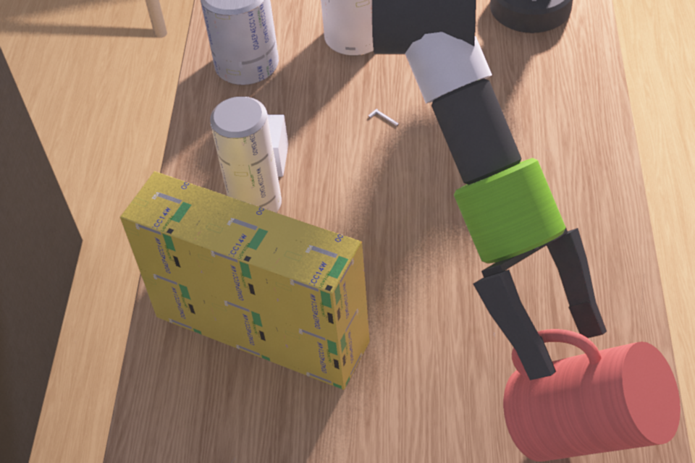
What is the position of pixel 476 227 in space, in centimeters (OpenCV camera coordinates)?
(10.0, -0.3, 81.7)

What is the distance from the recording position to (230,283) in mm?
879

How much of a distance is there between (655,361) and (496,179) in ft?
0.62

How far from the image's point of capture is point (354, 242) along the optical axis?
2.772ft

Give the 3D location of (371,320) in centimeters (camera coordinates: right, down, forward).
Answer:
(2.3, 8.4, 98.2)

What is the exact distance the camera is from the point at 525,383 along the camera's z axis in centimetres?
84.7

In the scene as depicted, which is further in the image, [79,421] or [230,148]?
[79,421]

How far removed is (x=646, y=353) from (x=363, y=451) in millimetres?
254

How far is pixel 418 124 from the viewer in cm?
113.3

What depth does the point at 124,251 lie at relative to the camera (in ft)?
6.17

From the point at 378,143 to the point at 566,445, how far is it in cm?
42.0

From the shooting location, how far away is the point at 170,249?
881 millimetres

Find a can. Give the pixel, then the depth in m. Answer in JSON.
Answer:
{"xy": [246, 152], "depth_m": 0.974}

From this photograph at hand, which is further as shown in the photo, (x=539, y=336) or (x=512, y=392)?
(x=512, y=392)

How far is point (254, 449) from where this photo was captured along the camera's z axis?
2.979 feet

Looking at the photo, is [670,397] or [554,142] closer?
[670,397]

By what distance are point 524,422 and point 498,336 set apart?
0.456 ft

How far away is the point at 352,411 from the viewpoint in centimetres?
92.5
